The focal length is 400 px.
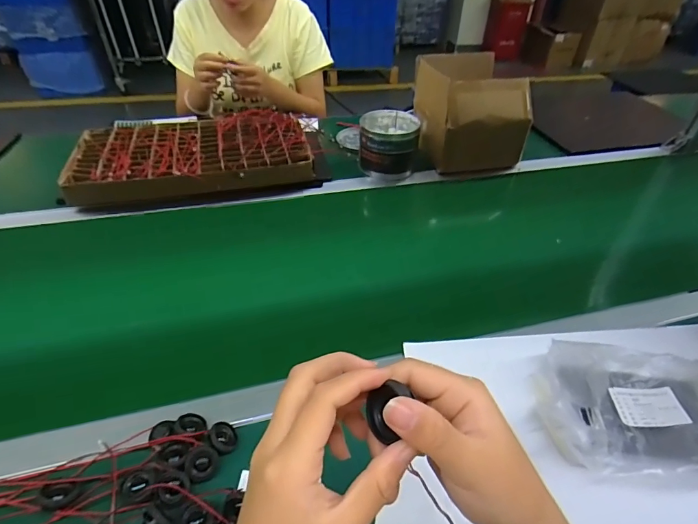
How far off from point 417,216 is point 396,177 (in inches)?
5.23

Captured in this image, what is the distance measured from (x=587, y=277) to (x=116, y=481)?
1.445 metres

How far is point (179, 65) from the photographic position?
114.1cm

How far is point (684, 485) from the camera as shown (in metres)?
0.379

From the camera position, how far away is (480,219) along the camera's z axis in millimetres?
1018

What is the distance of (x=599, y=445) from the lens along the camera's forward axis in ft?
1.299

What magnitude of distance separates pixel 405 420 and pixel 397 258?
88.0 centimetres

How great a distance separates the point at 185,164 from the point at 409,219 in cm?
50.3

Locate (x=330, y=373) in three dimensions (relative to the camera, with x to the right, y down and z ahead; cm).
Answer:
(-0.9, 6.1, 22.3)

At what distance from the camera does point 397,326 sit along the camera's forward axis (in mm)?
1128

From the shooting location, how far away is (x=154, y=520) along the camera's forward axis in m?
0.370

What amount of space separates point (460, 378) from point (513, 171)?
798mm

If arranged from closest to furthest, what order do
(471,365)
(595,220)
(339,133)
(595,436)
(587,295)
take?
(595,436) < (471,365) < (339,133) < (595,220) < (587,295)

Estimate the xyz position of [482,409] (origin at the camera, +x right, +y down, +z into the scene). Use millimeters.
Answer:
(70, 76, 205)

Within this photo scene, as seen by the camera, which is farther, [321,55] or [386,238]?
[321,55]

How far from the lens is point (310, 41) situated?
1116 mm

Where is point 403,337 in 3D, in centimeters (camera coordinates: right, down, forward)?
(15.8, 21.2, 113.4)

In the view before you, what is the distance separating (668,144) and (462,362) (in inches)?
36.98

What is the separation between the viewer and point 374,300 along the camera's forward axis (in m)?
1.127

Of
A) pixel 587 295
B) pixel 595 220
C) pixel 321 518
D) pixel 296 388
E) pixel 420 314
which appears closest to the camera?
pixel 321 518

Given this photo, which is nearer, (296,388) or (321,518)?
(321,518)

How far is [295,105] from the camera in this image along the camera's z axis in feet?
3.641

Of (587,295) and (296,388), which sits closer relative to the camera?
(296,388)
